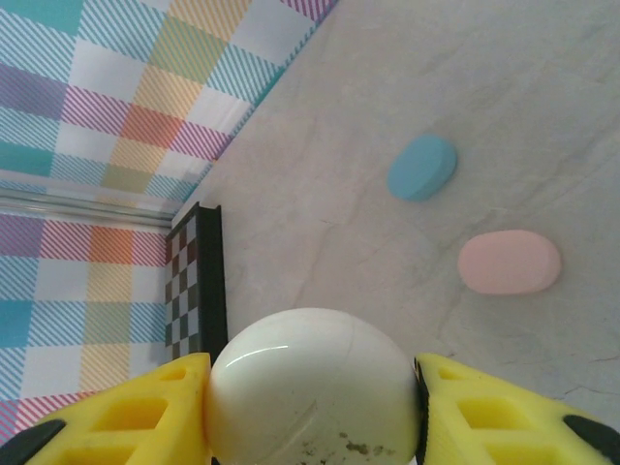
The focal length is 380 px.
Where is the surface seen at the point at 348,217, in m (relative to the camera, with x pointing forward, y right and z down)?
(0.403, 0.045, -0.017)

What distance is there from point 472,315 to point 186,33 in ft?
1.628

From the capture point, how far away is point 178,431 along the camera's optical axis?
0.201 feet

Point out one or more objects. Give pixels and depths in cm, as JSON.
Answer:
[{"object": "pebble-shaped plastic charging case", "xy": [310, 378], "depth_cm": 7.4}]

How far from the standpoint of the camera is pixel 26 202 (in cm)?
76.8

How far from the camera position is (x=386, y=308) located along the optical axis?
13.61 inches

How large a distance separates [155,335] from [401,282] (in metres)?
0.666

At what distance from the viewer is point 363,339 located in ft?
0.255

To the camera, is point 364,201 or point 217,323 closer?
point 364,201

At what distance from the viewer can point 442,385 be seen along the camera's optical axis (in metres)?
0.073

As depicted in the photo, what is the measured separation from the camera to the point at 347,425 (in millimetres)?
73

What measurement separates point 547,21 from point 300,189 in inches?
11.61

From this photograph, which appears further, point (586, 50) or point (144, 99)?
point (144, 99)

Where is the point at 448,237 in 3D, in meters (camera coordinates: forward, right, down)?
(0.304, 0.114, 0.003)

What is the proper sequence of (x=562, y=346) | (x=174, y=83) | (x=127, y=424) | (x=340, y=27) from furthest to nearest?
(x=174, y=83) > (x=340, y=27) > (x=562, y=346) > (x=127, y=424)

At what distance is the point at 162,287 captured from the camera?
884 millimetres

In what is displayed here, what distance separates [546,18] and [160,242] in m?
0.864

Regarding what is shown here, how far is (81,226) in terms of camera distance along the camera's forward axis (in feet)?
2.739
